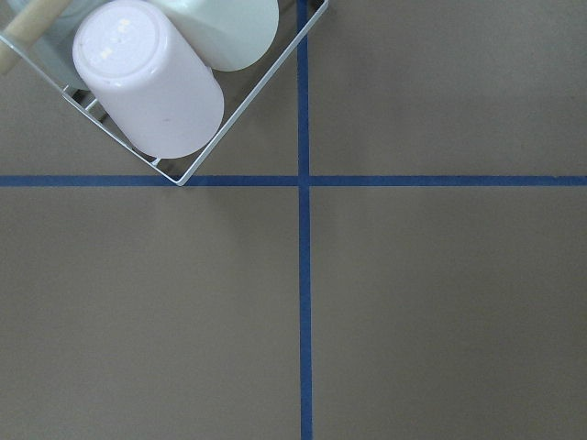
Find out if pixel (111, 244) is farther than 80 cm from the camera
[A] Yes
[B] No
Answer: [B] No
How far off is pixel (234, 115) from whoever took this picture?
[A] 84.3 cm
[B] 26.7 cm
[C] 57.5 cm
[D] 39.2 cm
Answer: [D] 39.2 cm
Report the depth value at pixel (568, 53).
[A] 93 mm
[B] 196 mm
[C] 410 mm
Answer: [C] 410 mm
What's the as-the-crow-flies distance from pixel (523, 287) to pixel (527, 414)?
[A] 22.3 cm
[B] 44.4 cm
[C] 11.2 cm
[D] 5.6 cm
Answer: [C] 11.2 cm
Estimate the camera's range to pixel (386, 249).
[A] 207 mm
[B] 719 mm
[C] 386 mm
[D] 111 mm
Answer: [C] 386 mm
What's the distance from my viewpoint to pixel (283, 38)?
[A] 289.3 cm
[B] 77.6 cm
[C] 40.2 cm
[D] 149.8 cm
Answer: [C] 40.2 cm
